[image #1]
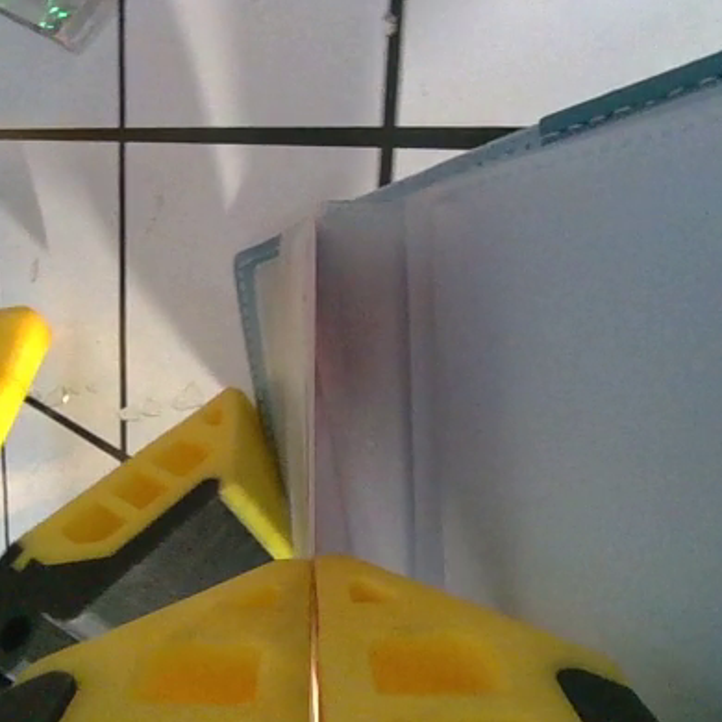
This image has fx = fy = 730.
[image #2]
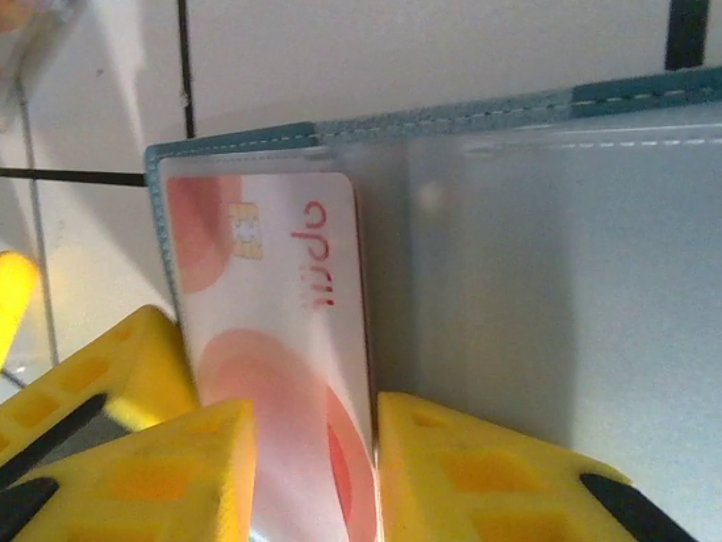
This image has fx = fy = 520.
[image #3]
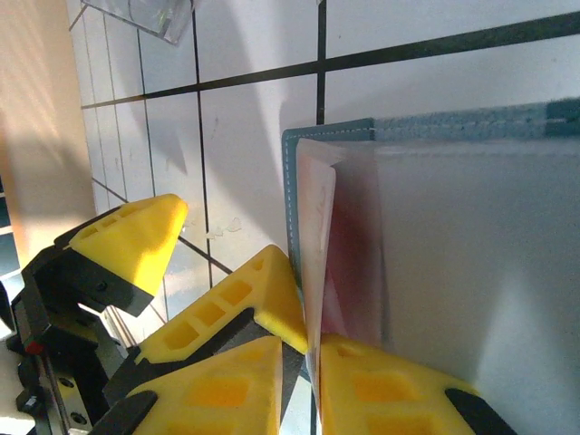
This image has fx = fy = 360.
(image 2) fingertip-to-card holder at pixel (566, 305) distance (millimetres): 47
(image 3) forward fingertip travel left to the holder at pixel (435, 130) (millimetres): 21
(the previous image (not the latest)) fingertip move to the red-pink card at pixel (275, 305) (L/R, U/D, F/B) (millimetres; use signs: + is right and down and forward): [-7, -15, 15]
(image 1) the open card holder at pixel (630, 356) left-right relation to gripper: right
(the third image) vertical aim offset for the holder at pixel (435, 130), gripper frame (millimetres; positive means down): -53
